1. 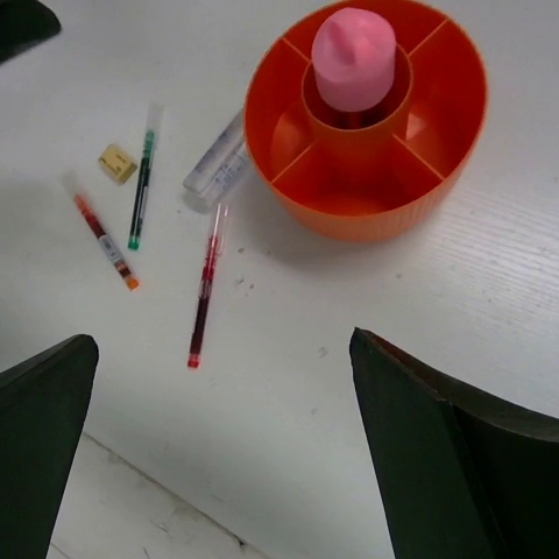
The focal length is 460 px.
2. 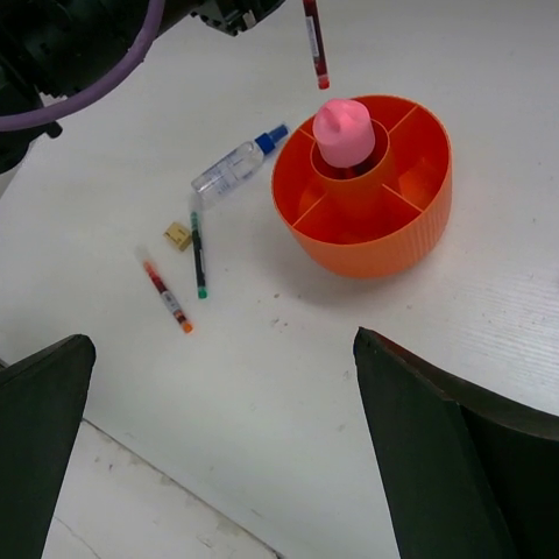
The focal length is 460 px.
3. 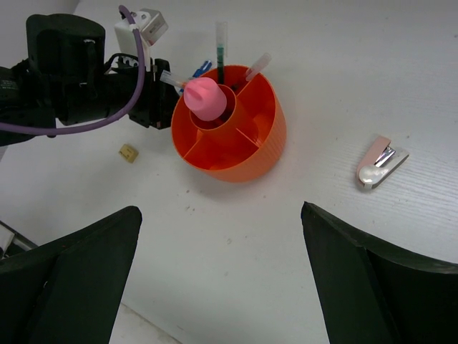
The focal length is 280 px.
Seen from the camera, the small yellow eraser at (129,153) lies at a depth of 51 cm.
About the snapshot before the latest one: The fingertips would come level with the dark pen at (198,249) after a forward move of 29 cm.
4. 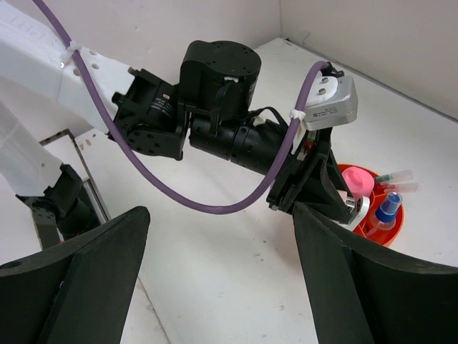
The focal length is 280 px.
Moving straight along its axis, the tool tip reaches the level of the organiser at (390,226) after 10 cm.
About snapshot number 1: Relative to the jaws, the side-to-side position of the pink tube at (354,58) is 6 cm right.
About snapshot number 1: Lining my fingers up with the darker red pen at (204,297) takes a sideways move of 2 cm left.
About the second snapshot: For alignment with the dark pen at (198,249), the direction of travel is left.
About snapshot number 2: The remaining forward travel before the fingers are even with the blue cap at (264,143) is 38 cm.
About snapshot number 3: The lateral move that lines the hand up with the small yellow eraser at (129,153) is 18 cm left.
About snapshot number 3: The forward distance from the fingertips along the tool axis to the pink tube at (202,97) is 17 cm.
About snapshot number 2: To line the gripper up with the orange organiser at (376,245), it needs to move 11 cm right.
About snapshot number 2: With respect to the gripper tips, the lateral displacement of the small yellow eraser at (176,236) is 7 cm left.
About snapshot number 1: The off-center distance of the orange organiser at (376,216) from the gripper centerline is 9 cm right.
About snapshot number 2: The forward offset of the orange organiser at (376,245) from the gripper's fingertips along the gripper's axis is 17 cm.
